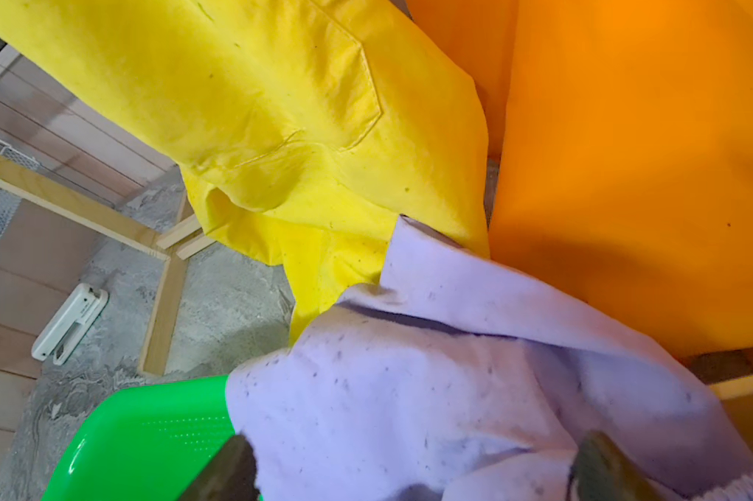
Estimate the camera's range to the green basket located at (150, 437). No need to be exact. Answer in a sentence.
It's about 15 inches away.
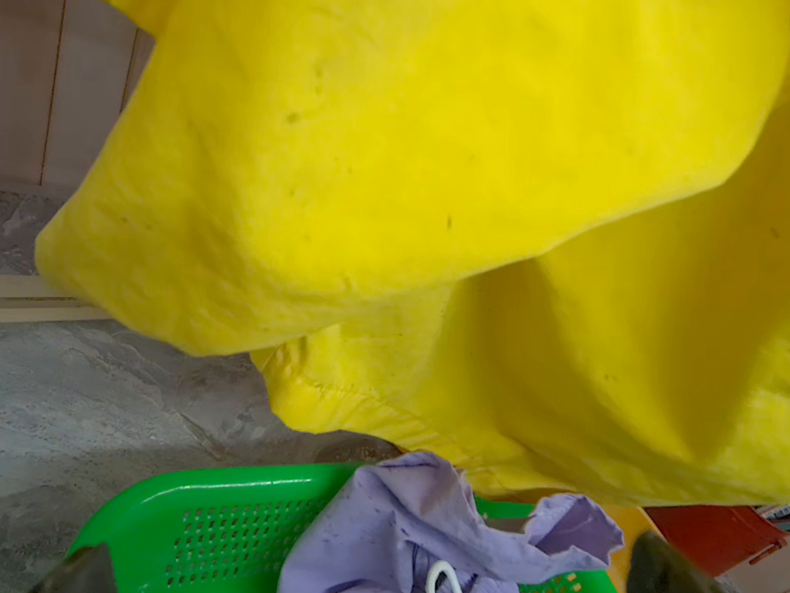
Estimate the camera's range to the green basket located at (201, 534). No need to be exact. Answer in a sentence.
It's about 13 inches away.
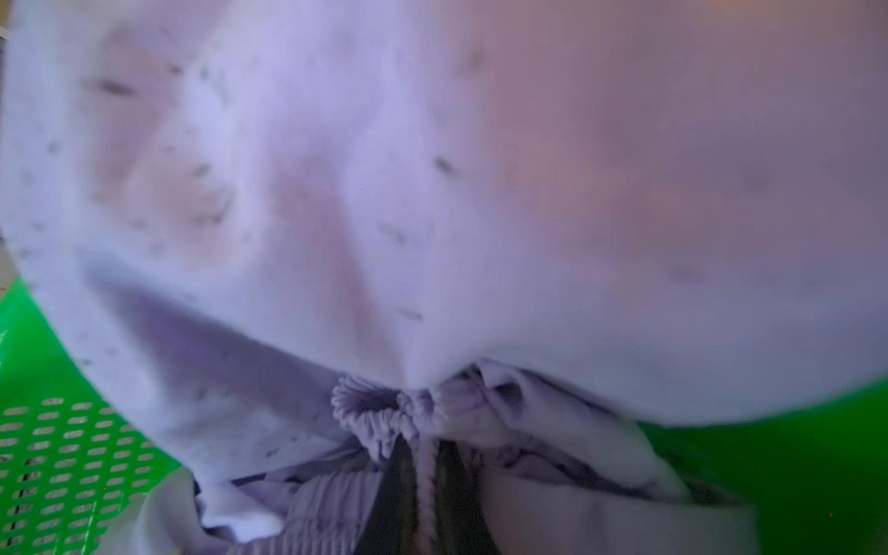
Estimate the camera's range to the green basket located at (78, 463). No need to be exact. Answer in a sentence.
It's about 7 inches away.
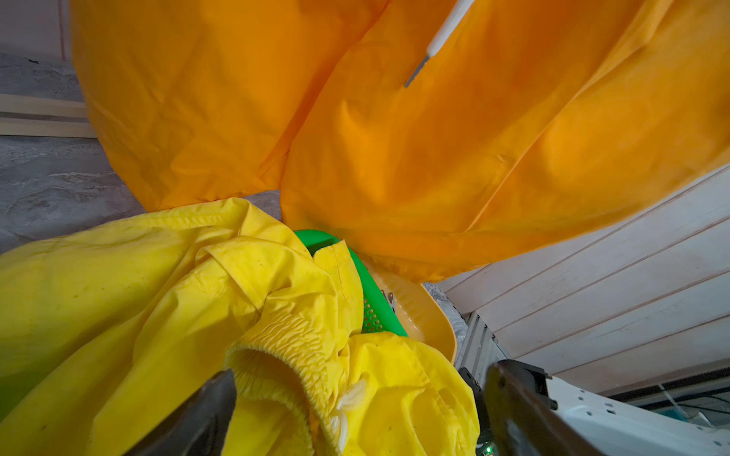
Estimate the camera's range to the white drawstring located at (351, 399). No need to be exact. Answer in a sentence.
It's about 9 inches away.
